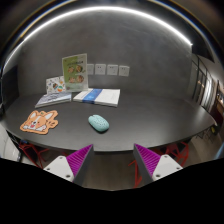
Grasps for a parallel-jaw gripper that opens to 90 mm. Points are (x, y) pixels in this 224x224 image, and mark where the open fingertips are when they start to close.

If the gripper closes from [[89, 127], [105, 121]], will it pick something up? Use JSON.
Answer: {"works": true}

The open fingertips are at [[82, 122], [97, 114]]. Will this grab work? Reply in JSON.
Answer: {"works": false, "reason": "slips"}

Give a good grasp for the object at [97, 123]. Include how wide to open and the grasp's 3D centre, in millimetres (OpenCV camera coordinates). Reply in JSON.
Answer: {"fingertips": [[88, 125], [110, 125]], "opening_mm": 90, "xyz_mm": [-53, 58, 361]}

